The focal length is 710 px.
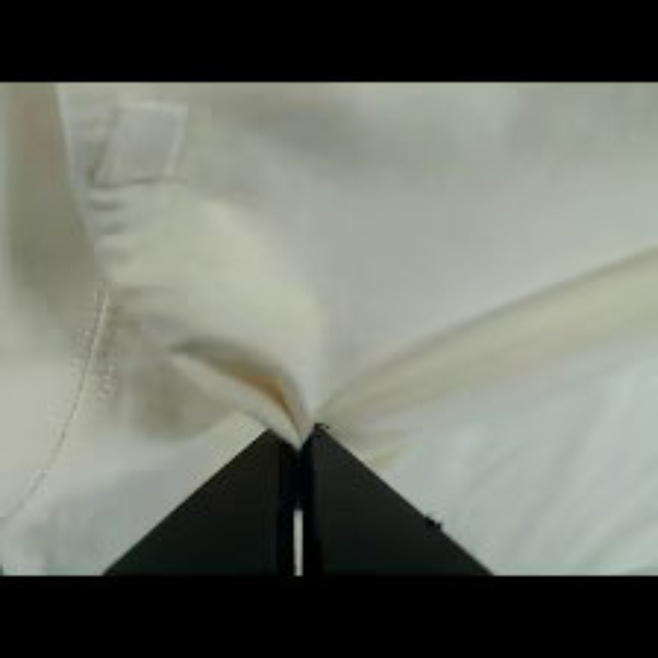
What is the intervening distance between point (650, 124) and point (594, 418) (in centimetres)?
11.9

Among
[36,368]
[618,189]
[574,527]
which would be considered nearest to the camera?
[36,368]

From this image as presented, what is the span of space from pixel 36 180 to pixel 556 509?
0.253m

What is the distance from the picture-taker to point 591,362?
0.267m

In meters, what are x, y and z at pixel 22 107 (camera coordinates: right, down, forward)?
(-0.059, -0.049, 0.147)

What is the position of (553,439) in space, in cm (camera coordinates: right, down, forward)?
(9.9, 4.0, 28.4)

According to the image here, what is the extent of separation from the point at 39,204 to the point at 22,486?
7.9 centimetres

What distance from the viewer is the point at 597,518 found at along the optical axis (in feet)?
1.069

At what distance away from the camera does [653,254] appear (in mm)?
253

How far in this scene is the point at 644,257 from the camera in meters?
0.252

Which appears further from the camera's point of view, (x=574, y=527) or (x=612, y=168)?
(x=574, y=527)

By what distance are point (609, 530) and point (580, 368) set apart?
114 mm

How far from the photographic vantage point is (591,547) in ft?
1.103

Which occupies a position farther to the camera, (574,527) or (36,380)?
(574,527)

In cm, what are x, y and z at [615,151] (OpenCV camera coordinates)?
(9.8, -6.0, 22.4)

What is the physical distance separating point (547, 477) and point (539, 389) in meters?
0.052

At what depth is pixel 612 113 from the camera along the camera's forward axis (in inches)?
8.52

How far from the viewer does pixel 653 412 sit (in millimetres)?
303

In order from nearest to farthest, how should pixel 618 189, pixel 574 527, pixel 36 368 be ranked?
1. pixel 36 368
2. pixel 618 189
3. pixel 574 527

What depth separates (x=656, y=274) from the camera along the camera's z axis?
0.258 metres

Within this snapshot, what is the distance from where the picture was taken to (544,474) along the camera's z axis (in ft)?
0.961

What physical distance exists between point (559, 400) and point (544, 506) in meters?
0.058
